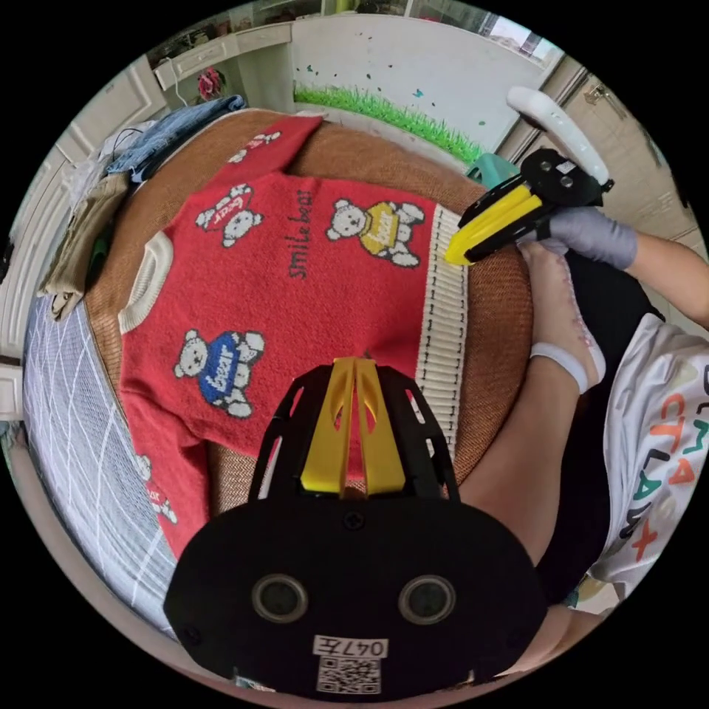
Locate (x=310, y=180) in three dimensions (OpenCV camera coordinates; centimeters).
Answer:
(-9.6, -38.1, 33.3)

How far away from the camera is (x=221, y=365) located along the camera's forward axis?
31.2cm

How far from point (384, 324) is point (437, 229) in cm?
22.8

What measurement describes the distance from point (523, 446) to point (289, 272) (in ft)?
1.708

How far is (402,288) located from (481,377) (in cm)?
21.4

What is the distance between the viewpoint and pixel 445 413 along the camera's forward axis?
1.065 feet

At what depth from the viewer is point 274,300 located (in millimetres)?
328

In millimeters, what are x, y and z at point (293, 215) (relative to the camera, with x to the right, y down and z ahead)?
(-122, -284, 336)

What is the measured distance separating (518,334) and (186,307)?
661 millimetres

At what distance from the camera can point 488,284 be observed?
350mm

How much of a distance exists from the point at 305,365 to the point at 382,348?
0.124 m

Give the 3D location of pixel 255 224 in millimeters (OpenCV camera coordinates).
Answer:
(-198, -271, 329)

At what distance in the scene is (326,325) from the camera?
328 millimetres

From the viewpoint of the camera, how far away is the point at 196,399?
29.9 centimetres

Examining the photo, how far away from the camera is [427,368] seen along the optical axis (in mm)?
328

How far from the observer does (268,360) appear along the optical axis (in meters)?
0.320

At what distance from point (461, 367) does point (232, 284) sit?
43.2 cm

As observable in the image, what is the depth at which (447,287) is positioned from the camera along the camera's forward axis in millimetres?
333
